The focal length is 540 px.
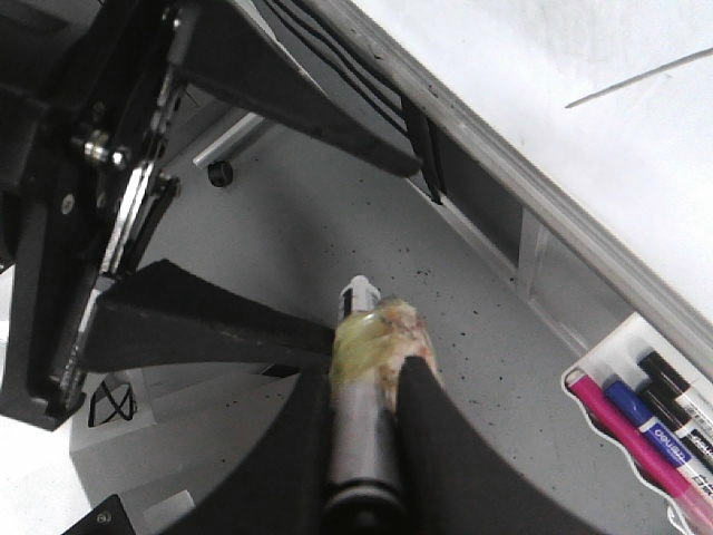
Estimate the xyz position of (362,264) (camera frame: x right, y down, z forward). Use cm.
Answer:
(0.4, 2.0, 123.1)

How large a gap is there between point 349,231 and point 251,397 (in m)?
0.576

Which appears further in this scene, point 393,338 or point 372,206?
point 372,206

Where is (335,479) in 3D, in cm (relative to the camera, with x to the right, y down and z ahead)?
(-0.4, 3.6, 8.9)

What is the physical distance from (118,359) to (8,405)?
3.2cm

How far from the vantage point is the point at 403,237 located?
1.222 meters

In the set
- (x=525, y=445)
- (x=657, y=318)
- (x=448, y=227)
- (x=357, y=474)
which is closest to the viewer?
(x=357, y=474)

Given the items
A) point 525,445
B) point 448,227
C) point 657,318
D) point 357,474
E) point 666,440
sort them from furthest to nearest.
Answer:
point 448,227
point 525,445
point 666,440
point 657,318
point 357,474

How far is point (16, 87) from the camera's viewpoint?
0.410 ft

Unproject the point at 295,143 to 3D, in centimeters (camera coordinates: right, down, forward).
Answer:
(-16.3, -28.1, 135.9)

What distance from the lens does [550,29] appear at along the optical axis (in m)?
0.250

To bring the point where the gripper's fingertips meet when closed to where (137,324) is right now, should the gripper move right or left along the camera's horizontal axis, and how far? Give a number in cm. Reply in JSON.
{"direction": "left", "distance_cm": 6.9}

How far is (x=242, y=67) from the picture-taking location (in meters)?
0.159

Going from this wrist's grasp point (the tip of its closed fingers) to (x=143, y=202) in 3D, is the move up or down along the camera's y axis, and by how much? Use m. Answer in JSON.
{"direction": "up", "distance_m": 0.047}

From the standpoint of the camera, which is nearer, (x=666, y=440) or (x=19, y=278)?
(x=19, y=278)

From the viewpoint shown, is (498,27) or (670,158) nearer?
(670,158)

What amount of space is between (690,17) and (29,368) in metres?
0.256

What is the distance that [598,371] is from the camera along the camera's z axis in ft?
1.298

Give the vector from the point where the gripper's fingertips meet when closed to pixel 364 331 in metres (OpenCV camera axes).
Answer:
(0.000, -0.013, 0.017)

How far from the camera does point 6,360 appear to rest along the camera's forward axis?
157 mm

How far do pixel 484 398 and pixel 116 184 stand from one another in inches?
40.22

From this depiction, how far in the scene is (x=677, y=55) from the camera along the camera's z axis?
0.215 meters

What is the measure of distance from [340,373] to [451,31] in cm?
23.1

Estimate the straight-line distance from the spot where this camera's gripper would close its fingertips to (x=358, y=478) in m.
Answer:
0.030

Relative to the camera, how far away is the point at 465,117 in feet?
0.990

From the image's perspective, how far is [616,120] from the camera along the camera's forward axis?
9.50 inches

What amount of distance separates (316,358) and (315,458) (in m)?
0.106
